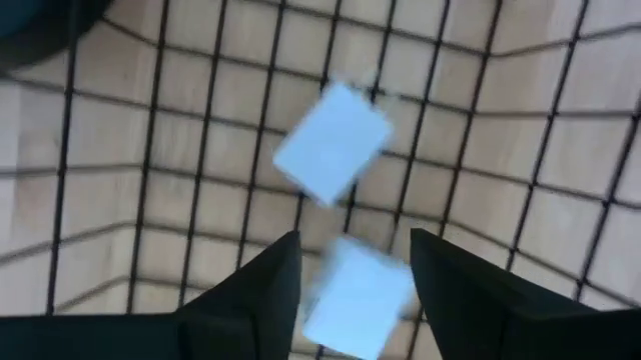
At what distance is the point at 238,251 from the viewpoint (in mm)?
165

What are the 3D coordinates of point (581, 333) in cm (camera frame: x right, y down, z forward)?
(3.4, 2.0, 4.3)

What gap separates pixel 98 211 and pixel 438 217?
6.70 inches

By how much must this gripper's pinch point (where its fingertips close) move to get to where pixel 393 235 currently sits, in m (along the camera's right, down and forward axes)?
(0.026, 0.008, 0.059)

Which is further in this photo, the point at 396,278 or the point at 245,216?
the point at 245,216

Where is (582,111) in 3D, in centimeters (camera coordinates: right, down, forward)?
(13.4, -3.7, 16.6)

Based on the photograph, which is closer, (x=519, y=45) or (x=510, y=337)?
(x=510, y=337)

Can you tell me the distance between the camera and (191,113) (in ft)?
0.503

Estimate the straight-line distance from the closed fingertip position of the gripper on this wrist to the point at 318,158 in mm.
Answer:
38

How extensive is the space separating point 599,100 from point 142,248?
24.5cm

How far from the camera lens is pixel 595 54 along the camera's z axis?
16.2 centimetres

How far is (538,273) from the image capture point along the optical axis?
0.178 meters

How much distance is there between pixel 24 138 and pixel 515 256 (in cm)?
25.2

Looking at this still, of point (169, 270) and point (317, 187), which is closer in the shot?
point (317, 187)

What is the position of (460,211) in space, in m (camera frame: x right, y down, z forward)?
(0.072, 0.015, 0.170)

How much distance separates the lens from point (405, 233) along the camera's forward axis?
0.555 feet

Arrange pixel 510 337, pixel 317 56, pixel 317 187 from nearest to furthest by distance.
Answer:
pixel 510 337, pixel 317 187, pixel 317 56

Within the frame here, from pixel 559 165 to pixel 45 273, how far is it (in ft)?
0.882

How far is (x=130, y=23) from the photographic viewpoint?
0.478 ft

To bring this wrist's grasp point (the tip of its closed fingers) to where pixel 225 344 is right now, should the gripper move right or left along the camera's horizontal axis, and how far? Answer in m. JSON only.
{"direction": "left", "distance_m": 0.024}

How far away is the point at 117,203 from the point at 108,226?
0.013 metres

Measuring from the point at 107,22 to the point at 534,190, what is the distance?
0.213m

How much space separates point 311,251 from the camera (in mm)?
168

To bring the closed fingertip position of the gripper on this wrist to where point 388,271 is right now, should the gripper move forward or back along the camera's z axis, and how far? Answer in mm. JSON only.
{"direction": "forward", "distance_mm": 28}

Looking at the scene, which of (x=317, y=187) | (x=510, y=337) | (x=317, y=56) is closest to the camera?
(x=510, y=337)

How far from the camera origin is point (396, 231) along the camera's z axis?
0.169 m

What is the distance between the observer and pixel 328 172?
13.2cm
